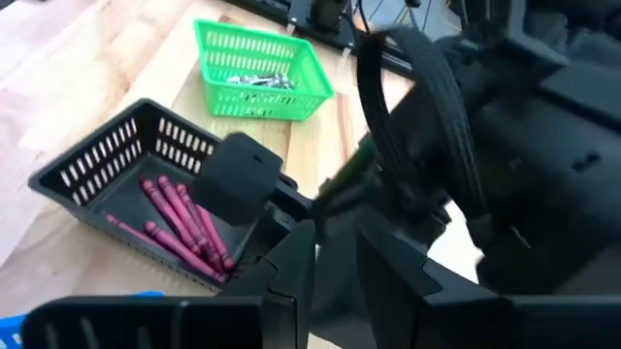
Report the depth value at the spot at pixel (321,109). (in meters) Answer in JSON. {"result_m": 0.450}
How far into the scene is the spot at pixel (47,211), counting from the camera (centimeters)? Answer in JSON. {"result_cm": 23.5}
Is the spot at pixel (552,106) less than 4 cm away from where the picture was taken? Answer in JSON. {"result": false}
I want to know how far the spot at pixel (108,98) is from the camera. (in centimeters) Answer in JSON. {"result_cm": 31.8}
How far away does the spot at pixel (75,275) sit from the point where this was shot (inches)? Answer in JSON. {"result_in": 8.6}
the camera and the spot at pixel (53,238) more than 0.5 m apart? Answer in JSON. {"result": false}
